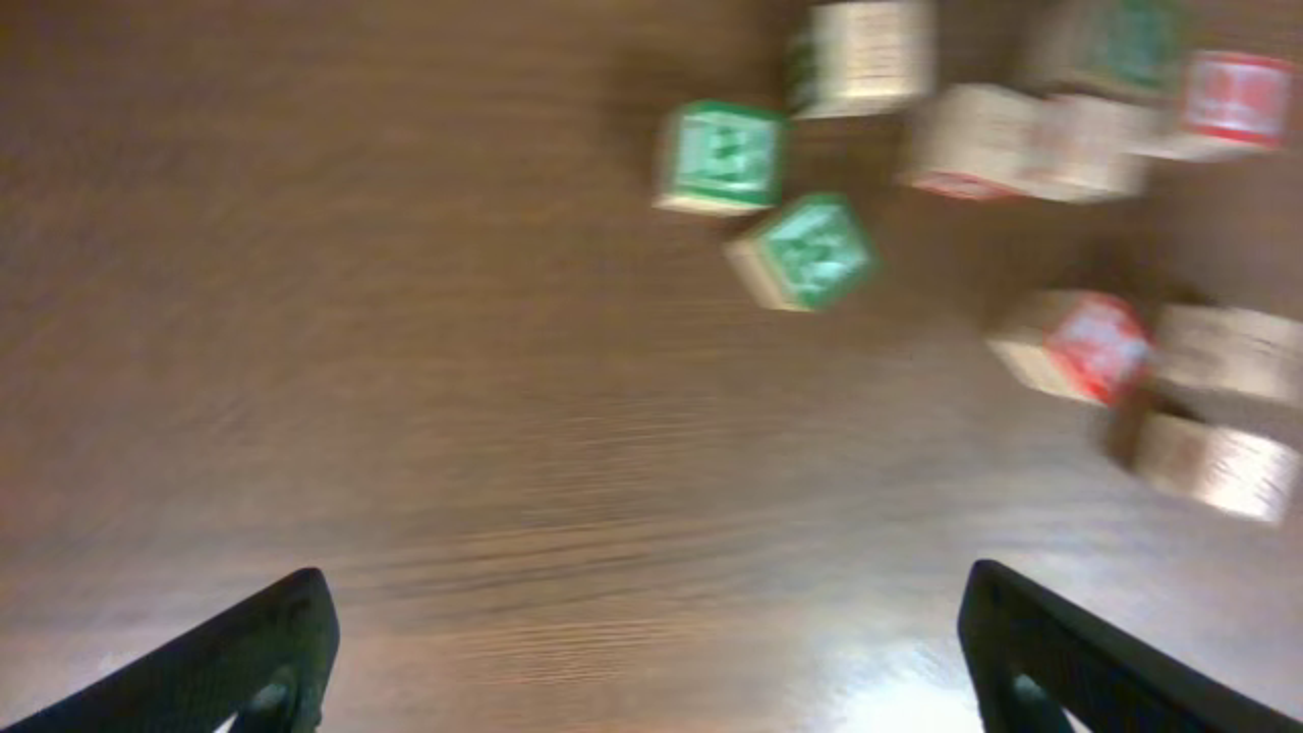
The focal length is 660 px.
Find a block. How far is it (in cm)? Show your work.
Position in the image: (803, 257)
Opposite edges: (777, 215), (833, 300)
Span in pixels = √((833 - 777)² + (300 - 215)²) = 102 px
Actual span ≈ 3.4 cm
Depth = focal length × actual span / span in pixels = 660 × 3.4 / 102 = 22.0 cm
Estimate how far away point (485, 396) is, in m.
0.241
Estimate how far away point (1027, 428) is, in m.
0.274
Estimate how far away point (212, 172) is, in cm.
22.0
